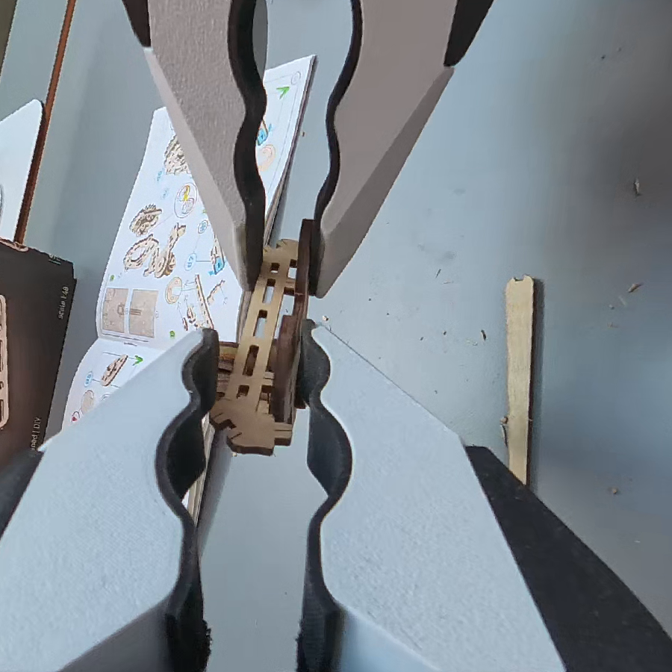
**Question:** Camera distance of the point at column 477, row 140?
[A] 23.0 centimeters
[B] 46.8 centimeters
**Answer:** A

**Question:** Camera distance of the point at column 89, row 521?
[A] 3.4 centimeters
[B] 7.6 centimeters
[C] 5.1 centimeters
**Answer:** B

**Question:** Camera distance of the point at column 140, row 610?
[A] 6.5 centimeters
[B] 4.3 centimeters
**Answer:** A

